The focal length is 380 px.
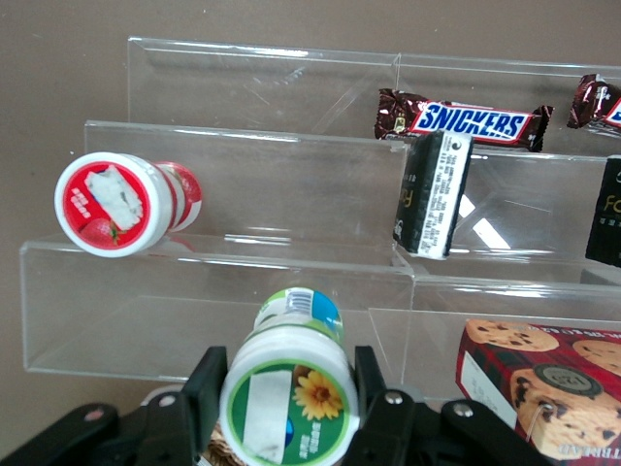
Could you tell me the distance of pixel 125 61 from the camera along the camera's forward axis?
1.129 feet

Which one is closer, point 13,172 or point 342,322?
point 342,322

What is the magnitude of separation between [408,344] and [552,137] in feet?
0.866

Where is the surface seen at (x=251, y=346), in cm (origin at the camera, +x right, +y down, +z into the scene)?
(-2.5, 4.4, 14.5)

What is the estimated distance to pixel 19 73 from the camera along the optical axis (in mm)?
345

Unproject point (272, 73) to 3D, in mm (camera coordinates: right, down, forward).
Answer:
(-40, -149, 346)

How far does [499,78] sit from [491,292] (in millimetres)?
230

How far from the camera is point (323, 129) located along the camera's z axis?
353 mm

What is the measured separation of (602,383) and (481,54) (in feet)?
0.978

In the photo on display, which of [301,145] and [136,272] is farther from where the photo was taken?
[301,145]

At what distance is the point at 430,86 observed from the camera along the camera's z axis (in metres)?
0.347

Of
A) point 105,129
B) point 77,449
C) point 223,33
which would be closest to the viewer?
point 77,449

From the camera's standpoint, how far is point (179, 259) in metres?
0.220

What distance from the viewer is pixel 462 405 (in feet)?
0.333

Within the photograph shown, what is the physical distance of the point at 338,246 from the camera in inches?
11.36

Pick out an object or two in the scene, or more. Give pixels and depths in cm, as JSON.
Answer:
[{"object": "red-lidded gum", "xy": [121, 203], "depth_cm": 19.0}, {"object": "green gum", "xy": [290, 388], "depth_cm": 13.8}]

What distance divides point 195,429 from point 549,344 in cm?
17.8

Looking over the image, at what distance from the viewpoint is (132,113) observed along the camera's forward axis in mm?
350
